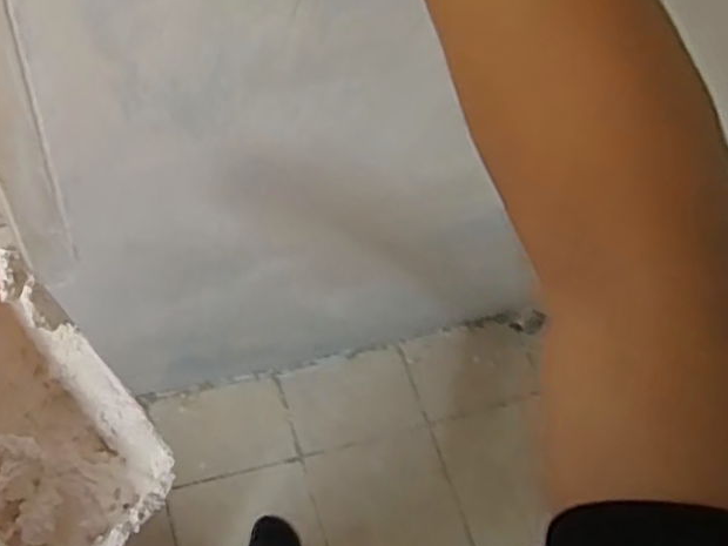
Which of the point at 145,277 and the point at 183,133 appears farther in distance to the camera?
the point at 145,277

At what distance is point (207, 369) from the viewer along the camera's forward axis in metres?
1.38

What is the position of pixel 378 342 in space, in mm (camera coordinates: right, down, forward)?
(19, 155, 1595)

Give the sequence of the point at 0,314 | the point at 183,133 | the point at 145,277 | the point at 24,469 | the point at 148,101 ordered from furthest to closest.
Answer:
the point at 145,277, the point at 183,133, the point at 148,101, the point at 0,314, the point at 24,469

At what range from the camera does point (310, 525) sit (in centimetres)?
142.4

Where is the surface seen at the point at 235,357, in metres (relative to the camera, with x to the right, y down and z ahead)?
(-0.264, 0.172, 1.352)

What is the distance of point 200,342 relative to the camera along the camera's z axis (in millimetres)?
1188

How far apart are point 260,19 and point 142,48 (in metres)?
0.09

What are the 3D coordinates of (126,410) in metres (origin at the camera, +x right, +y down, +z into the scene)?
(-0.142, 0.083, 0.386)

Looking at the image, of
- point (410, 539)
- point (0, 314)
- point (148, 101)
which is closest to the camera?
point (0, 314)

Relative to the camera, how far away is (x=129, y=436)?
393 millimetres

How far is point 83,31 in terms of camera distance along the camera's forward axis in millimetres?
417

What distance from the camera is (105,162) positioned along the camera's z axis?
0.57 metres

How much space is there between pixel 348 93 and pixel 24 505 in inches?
16.93

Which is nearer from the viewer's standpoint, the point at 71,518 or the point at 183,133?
the point at 71,518

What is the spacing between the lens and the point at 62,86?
45.8cm

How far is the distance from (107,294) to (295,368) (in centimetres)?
73.9

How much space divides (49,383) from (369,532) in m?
1.12

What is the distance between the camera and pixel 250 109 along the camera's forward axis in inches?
22.73

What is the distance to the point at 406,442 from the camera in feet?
4.79

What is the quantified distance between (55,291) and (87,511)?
46.5cm

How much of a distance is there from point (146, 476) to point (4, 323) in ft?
0.46
